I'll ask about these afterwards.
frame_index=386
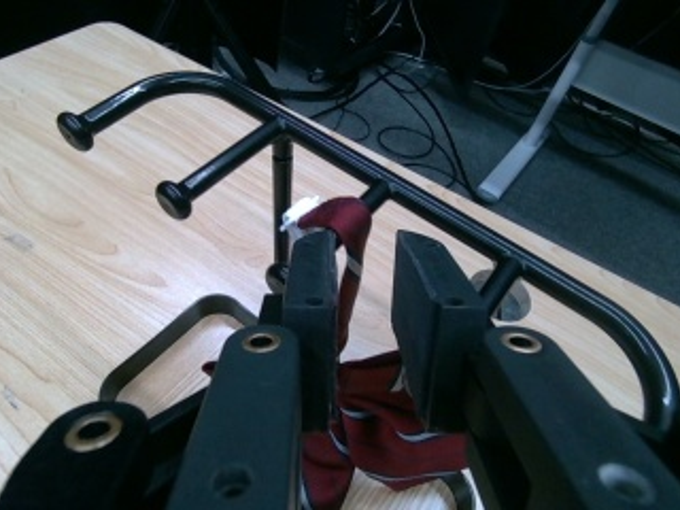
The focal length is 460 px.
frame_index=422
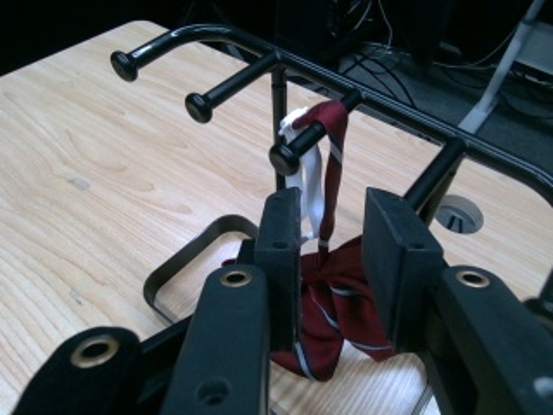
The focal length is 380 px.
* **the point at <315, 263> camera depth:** 21.1 centimetres
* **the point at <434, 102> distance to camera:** 154.0 centimetres
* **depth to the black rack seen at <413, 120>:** 14.3 centimetres
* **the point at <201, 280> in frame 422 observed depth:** 29.7 centimetres
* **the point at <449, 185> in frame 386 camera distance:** 141.6 centimetres
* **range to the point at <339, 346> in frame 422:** 23.6 centimetres
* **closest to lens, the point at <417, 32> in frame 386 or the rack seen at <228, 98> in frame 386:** the rack seen at <228, 98> in frame 386
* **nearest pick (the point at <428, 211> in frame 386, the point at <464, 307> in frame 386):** the point at <464, 307> in frame 386
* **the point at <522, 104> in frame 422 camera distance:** 153.5 centimetres
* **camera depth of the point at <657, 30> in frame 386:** 135.3 centimetres
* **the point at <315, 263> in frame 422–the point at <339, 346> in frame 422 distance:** 6.4 centimetres
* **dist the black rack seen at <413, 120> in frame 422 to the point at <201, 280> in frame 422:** 21.1 centimetres
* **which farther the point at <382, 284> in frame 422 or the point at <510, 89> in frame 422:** the point at <510, 89> in frame 422
